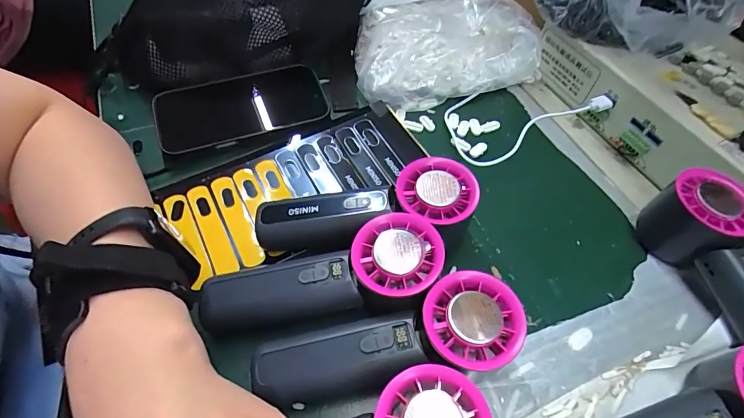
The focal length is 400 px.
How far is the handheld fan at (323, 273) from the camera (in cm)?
26.0
